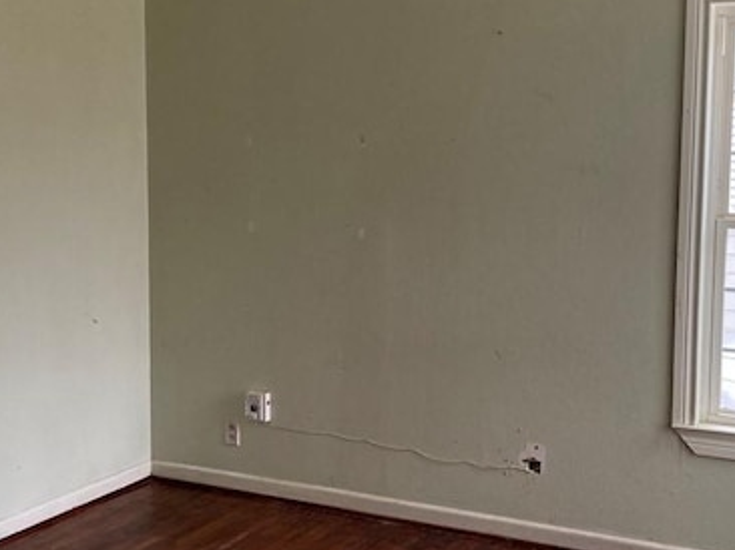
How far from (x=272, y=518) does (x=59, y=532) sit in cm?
83

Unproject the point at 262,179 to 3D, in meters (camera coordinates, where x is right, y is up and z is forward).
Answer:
(-0.45, 0.40, 4.34)

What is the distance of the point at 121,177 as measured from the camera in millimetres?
4451

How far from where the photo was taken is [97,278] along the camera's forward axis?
435 cm

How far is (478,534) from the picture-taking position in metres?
4.00

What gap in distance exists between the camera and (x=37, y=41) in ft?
13.0

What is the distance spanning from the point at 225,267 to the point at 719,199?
208 cm

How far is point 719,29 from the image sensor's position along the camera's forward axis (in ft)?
11.5

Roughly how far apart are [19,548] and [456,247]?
6.57 ft

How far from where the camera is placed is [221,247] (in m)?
4.46

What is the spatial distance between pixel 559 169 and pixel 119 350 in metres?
2.07

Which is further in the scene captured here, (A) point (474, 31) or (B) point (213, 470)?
(B) point (213, 470)

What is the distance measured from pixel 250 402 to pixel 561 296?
1.49 meters

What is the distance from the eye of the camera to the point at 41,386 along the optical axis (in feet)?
13.4

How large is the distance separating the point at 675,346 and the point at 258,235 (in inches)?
70.8

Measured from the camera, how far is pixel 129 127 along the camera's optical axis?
4.48m

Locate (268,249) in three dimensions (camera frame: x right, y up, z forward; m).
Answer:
(-0.42, 0.11, 4.36)

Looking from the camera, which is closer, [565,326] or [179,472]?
[565,326]

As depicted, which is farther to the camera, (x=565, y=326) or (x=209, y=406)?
(x=209, y=406)

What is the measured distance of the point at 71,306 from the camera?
4.22 metres

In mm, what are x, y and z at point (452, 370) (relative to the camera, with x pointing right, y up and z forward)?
(336, -376, 4019)
